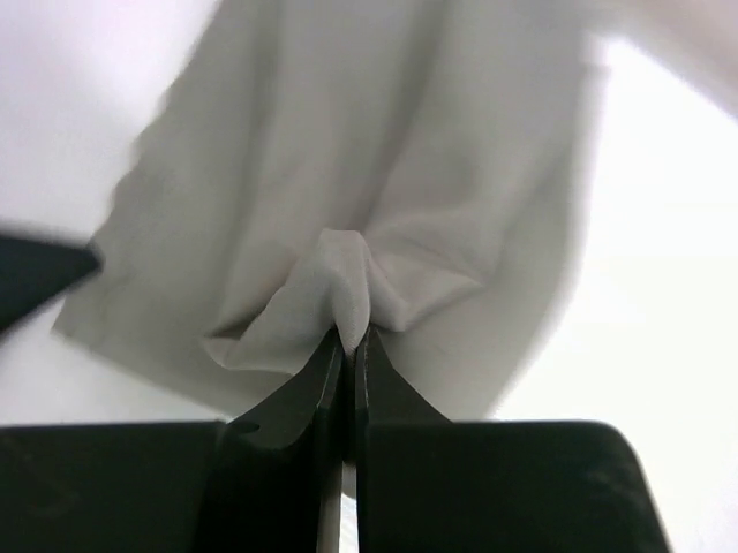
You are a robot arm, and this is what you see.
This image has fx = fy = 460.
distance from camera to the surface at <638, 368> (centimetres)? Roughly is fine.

30

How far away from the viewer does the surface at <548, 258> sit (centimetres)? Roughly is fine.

31

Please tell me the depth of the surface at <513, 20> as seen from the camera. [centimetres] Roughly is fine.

32

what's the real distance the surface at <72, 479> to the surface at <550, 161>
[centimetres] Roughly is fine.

33

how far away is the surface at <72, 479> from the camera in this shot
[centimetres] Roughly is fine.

3

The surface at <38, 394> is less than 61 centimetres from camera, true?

Yes

